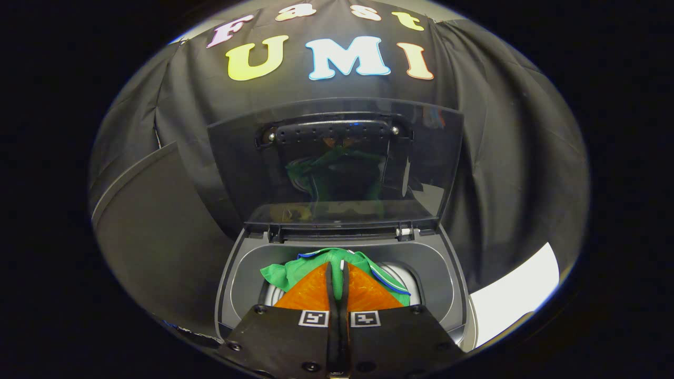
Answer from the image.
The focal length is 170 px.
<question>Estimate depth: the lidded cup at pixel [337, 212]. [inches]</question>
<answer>I don't see a lidded cup.</answer>
<question>Between point [381, 248] and point [323, 190], how far is it? [inches]</question>
<answer>Approximately 5.2 in.</answer>
<question>Point to the washing machine, then give the depth in inches.</question>
<answer>[239, 278], 8.0 in</answer>
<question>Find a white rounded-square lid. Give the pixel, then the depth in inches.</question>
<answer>I can't tell, because I don't see any white rounded-square lid.</answer>
<question>Camera-to-lid at pixel [337, 163] range? [inches]</question>
<answer>8.3 in from the camera.</answer>
